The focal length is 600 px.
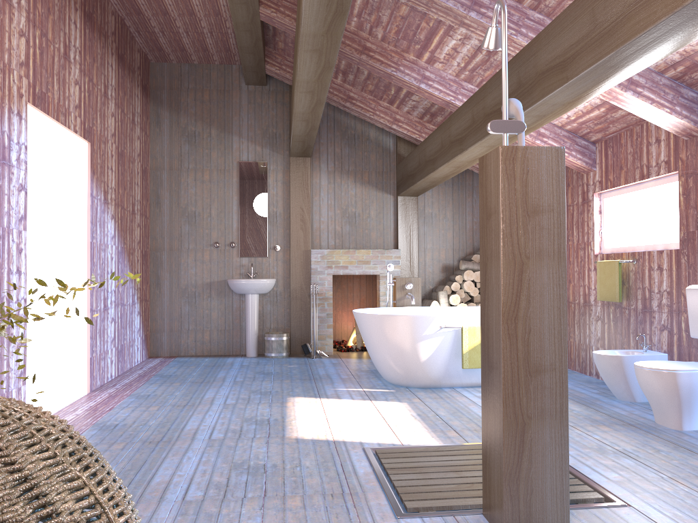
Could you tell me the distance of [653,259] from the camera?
15.8 feet

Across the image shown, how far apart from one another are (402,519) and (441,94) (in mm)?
4101

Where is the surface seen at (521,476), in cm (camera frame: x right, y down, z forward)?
(64, 80, 225)

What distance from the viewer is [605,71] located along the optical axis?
296cm

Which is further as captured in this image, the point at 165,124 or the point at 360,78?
the point at 165,124

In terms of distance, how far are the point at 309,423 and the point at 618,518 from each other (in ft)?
6.81

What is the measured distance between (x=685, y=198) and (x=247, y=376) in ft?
13.4

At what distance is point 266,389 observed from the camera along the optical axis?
5216 millimetres

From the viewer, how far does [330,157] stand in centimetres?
770

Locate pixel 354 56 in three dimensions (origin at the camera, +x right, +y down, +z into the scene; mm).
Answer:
(53, -1876, 5518)

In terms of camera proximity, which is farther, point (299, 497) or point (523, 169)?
point (299, 497)

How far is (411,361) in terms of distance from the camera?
5.11 metres

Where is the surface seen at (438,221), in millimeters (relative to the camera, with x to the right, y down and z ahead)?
(1162, -517, 7838)

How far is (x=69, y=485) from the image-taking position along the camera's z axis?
1114 millimetres

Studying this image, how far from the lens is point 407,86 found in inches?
224

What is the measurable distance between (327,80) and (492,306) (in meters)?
2.78

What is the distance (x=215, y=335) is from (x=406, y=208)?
287cm

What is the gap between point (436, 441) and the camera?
11.7 ft

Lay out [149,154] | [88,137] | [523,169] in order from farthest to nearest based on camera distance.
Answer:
[149,154]
[88,137]
[523,169]

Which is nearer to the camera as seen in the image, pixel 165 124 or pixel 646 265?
pixel 646 265

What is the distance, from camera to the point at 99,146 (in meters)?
5.48

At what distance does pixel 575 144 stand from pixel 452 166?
1.21 m

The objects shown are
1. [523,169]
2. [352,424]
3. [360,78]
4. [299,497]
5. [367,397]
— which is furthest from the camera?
[360,78]
